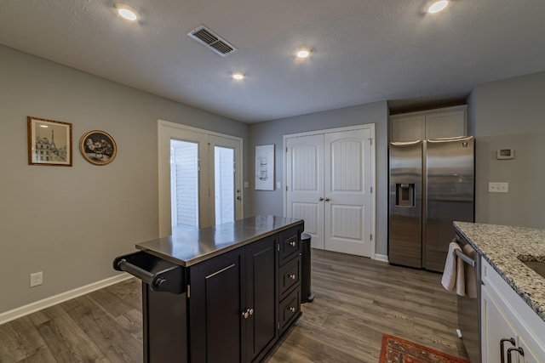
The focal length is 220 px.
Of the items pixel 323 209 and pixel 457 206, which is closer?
pixel 457 206

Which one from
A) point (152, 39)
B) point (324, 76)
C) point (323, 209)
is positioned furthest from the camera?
point (323, 209)

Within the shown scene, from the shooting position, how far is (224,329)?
4.14 ft

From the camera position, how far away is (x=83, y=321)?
1994 millimetres

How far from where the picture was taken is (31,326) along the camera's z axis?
192 centimetres

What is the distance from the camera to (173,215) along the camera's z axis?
133 inches

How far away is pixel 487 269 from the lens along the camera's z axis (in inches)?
45.7

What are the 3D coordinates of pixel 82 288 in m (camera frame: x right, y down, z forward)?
(-2.09, 1.18, 2.45)

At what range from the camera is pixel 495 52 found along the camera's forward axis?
2133 millimetres

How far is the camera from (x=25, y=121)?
2100 millimetres

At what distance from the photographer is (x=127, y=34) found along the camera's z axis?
182 cm

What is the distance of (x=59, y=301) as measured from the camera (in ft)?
7.51

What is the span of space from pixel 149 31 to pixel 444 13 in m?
2.23

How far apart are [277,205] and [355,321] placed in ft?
8.99

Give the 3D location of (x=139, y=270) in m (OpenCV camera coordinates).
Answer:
(-0.63, 0.42, 1.06)

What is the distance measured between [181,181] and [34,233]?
5.47ft

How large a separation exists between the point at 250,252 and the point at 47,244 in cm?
225

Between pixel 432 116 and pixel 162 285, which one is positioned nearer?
pixel 162 285

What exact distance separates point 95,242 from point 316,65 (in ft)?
10.3

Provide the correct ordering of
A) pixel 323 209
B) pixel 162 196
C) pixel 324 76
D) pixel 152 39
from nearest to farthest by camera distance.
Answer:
pixel 152 39
pixel 324 76
pixel 162 196
pixel 323 209

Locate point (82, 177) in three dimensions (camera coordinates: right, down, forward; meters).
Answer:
(-2.10, -0.05, 2.46)

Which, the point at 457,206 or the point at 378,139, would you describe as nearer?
the point at 457,206

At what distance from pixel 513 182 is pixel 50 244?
526cm
